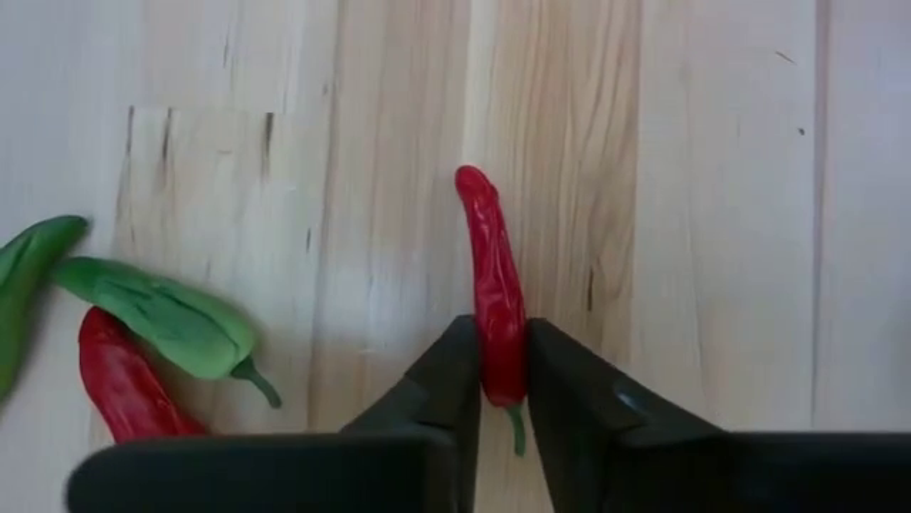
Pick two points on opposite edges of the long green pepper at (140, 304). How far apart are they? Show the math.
Physical size ≈ 5.3 cm
Endpoints: (59, 264), (252, 360)
Size in the image = √((252 - 59)² + (360 - 264)²) = 216 px
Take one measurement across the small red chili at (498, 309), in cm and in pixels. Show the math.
Physical size ≈ 6.8 cm
Endpoints: (480, 172), (517, 453)
Size in the image = √((517 - 480)² + (453 - 172)²) = 283 px
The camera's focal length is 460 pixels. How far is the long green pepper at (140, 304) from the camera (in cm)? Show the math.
Distance = focal length × physical size / size in the image = 460 × 5.3 / 216 = 11.3 cm
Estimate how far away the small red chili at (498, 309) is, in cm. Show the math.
Distance = focal length × physical size / size in the image = 460 × 6.8 / 283 = 11.1 cm
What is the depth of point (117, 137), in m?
0.12
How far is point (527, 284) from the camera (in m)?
0.11
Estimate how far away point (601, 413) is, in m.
0.06
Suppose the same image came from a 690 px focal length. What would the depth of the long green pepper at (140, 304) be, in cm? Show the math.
Distance = focal length × physical size / size in the image = 690 × 5.3 / 216 = 16.9 cm
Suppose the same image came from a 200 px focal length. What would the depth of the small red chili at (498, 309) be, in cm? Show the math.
Distance = focal length × physical size / size in the image = 200 × 6.8 / 283 = 4.8 cm
